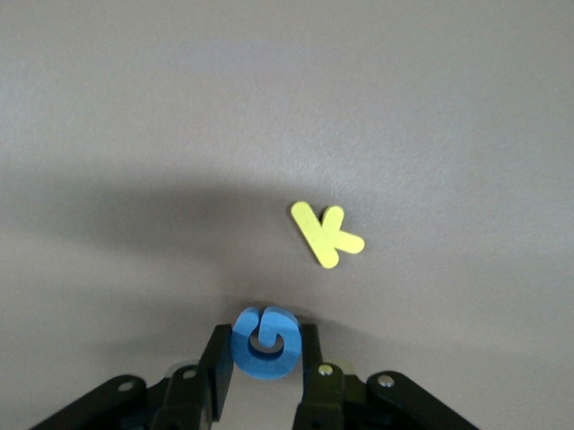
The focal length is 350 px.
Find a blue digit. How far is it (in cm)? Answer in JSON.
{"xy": [278, 322], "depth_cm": 14.8}
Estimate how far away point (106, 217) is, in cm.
15.5
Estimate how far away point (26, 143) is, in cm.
15.1
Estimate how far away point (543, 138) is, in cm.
16.3
